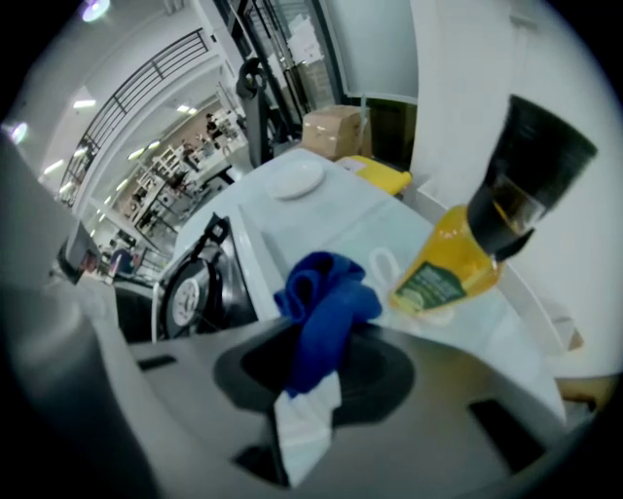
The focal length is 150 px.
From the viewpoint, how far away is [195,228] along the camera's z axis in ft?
1.389

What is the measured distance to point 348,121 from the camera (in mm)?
769

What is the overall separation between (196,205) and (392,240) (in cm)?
330.0

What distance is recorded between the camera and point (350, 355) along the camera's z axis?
2.90 inches

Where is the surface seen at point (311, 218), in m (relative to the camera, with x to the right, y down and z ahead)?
(-0.006, -0.050, 0.283)

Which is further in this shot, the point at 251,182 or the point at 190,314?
the point at 251,182

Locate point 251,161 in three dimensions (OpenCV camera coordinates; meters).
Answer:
(-0.440, -0.578, 0.890)

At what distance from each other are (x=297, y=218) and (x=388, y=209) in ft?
0.583

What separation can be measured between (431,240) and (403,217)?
0.605 ft

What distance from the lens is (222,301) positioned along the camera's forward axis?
0.453 ft

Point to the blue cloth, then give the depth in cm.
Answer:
(326, 298), 9.0 cm

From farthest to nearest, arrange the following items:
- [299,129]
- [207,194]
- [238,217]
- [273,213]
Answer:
[207,194] > [299,129] > [273,213] > [238,217]

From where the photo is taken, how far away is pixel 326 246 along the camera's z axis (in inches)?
9.53

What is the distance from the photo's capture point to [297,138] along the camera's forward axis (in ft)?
8.044

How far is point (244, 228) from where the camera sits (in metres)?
0.197

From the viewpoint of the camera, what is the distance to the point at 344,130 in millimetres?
799

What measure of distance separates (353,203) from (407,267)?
15.4cm

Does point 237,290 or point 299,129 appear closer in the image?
point 237,290
